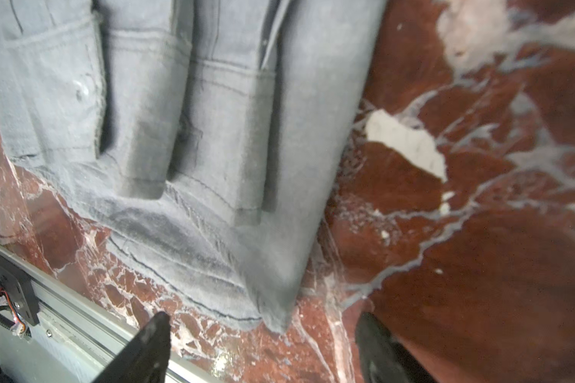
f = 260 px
**Question:** What distance separates the grey cloth at (288, 6) from the camera?
a) 0.04 meters
b) 0.02 meters
c) 0.01 meters
d) 0.07 meters
**Answer:** d)

**Question:** wrist view, how much up or down to line the jaws with the grey cloth at (288, 6)?
a) up by 0.09 meters
b) down by 0.09 meters
**Answer:** a)

**Question:** Compute the lateral displacement of the grey cloth at (288, 6) from the center of the fingertips. No need to be exact.
**Answer:** Right by 0.01 meters.

